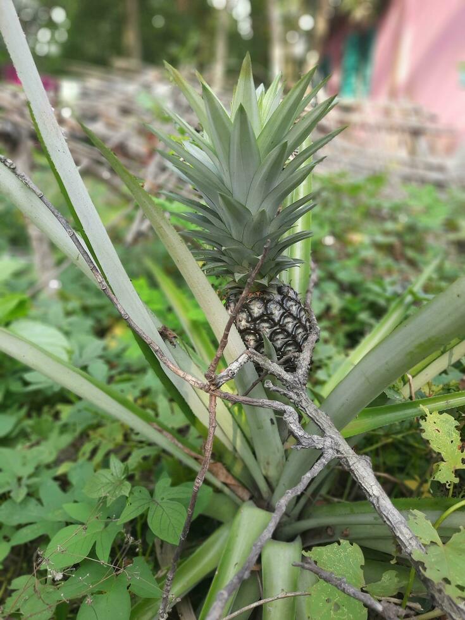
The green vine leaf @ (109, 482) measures 3.2 cm across.
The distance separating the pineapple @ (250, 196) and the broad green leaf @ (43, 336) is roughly 50.4 cm.
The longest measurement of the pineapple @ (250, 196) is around 30.5 cm.
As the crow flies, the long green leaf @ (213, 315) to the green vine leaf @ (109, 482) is 20.0 cm.
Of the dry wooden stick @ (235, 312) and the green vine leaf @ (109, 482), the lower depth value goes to the dry wooden stick.
